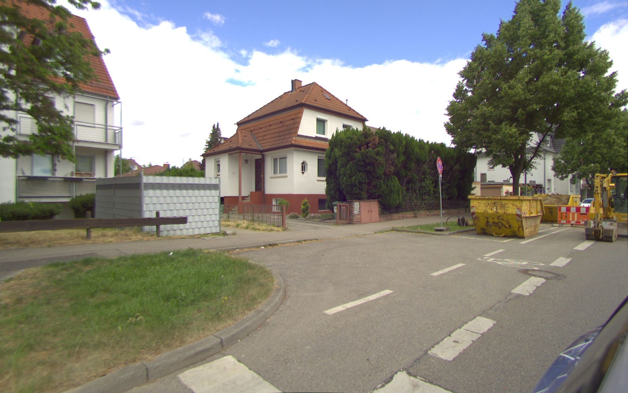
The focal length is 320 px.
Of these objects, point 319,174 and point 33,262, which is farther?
point 319,174

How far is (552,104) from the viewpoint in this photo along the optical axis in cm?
1860

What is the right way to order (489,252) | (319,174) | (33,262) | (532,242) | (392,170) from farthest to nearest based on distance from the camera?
(319,174), (392,170), (532,242), (489,252), (33,262)

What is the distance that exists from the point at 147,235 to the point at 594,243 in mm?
13540

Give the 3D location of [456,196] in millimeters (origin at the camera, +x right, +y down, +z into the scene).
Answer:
(10197, 235, 22600)

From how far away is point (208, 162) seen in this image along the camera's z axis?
24.5m

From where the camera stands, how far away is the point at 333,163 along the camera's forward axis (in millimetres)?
17684

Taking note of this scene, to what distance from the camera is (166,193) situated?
9989mm

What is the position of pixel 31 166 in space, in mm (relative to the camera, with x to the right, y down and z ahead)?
(-13749, -1231, 16030)

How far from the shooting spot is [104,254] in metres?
6.64

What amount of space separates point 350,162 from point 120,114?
503 inches

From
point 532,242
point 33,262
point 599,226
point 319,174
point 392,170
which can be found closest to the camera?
point 33,262

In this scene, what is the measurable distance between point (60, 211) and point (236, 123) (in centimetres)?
1364

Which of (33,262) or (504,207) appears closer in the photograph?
(33,262)

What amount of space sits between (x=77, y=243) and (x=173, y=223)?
8.56ft

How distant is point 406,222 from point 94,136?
1745cm

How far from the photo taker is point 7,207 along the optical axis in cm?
1304

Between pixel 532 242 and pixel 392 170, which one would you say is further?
pixel 392 170

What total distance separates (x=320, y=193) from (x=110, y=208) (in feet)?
42.3

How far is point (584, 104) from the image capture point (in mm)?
17358

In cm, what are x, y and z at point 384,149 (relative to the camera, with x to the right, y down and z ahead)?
(375, -209, 1621)

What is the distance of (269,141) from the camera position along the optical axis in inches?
869

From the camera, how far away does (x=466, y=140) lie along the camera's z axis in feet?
71.3
